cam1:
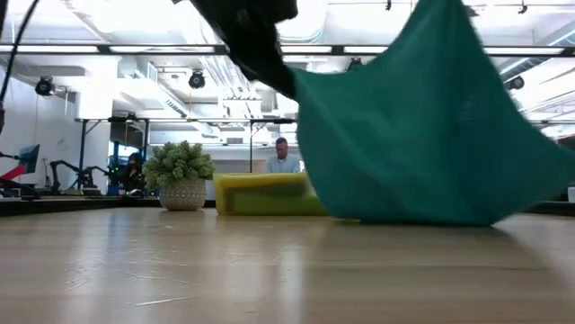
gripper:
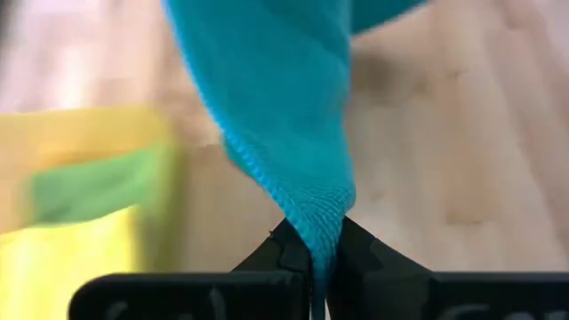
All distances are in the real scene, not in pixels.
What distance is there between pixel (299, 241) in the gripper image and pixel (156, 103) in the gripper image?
Approximately 29.1 cm
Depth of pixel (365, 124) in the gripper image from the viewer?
Approximately 28.7 cm
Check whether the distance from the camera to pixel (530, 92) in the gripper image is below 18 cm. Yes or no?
No
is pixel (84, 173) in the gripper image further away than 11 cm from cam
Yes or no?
Yes
